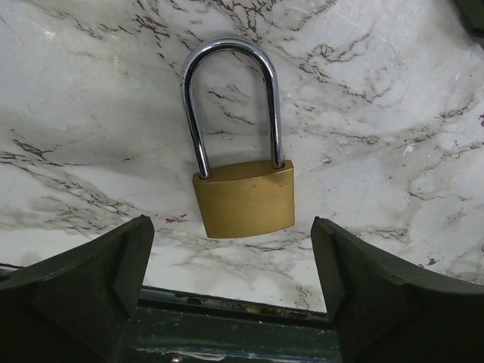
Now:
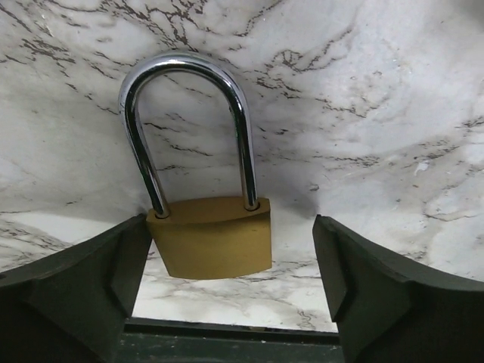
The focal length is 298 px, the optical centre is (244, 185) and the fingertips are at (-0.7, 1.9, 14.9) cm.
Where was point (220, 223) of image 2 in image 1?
[253, 181]
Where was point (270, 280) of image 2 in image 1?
[279, 250]
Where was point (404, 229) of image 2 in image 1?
[392, 205]
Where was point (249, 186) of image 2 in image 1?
[276, 147]
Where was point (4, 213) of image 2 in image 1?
[67, 165]
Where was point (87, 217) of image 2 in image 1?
[138, 174]
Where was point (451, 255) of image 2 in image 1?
[427, 234]
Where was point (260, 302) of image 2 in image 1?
[266, 274]
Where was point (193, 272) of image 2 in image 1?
[227, 230]
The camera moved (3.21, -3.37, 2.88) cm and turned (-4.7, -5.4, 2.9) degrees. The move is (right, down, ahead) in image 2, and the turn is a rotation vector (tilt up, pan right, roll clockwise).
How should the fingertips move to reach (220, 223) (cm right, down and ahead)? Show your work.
Match in image 1: (253, 181)
Lens distortion: small
Corrected for the turn = (253, 181) rotated by (4.7, 5.4, -2.9) degrees = (281, 155)
Disparity in y = 155 − 223 = -68 px
Pixels from centre = 155 − 185 = -30 px
Depth = (focal length × move down − pixels from centre × move ahead) ÷ disparity = (298 × (-3.37) − (-30) × 2.88) ÷ (-68) = (-1004.26 − (-86.4)) ÷ (-68) = -917.86 ÷ (-68) = 13.5 cm
Right of the camera = (x − centre x) × depth ÷ focal length = (220 − 244) × 13.5 ÷ 298 = -1.1 cm
Down from the camera = (y − centre y) × depth ÷ focal length = (223 − 185) × 13.5 ÷ 298 = 1.7 cm
Offset = (right, down, depth) − fingertips = (-1.1, 1.7, 13.5) − (-0.7, 1.9, 14.9) = (-0.4, -0.2, -1.4) cm
Between the fingers? maybe
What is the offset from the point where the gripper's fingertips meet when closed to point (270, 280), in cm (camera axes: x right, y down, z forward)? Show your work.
Match in image 1: (279, 250)
Lens distortion: small
Corrected for the turn = (279, 250) rotated by (4.7, 5.4, -2.9) degrees = (310, 223)
Disparity in y = 223 − 280 = -57 px
Pixels from centre = 223 − 185 = 38 px
Depth = (focal length × move down − pixels from centre × move ahead) ÷ disparity = (298 × (-3.37) − 38 × 2.88) ÷ (-57) = (-1004.26 − 109.44) ÷ (-57) = -1113.7 ÷ (-57) = 19.5 cm
Right of the camera = (x − centre x) × depth ÷ focal length = (270 − 244) × 19.5 ÷ 298 = 1.7 cm
Down from the camera = (y − centre y) × depth ÷ focal length = (280 − 185) × 19.5 ÷ 298 = 6.2 cm
Offset = (right, down, depth) − fingertips = (1.7, 6.2, 19.5) − (-0.7, 1.9, 14.9) = (2.4, 4.3, 4.6) cm
Between the fingers? no
